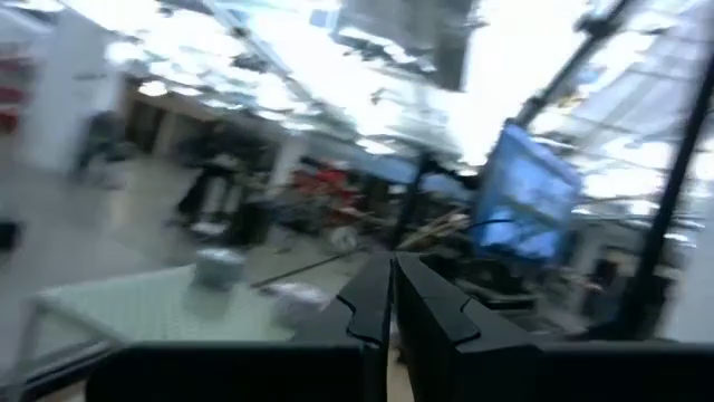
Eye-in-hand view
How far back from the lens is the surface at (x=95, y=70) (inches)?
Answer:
~157.7 inches
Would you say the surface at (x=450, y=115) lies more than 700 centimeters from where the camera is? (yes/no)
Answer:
No
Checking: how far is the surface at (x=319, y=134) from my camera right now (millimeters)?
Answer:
~4337 millimeters
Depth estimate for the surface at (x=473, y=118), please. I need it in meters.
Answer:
~3.824 meters
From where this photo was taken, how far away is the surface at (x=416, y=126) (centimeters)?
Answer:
~405.1 centimeters
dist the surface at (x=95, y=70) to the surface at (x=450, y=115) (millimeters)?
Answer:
~3987 millimeters
